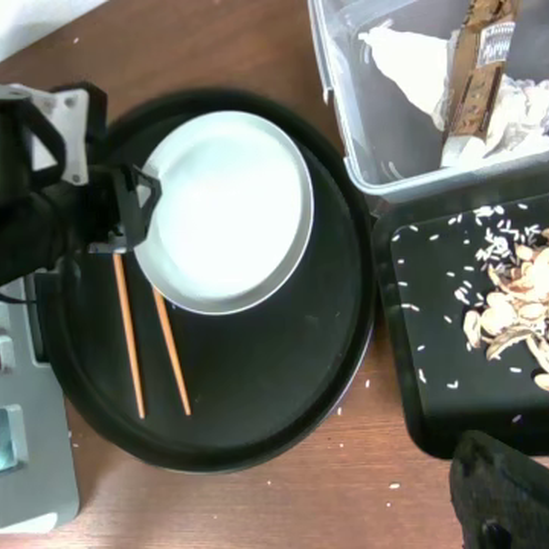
Prompt: how far till the fingertips are even with the round tray at (270, 357)
Answer in cm.
Response: 30.1 cm.

Prompt: Compared with the jaws, is the round tray at (270, 357) on the left or the right?
Response: Right.

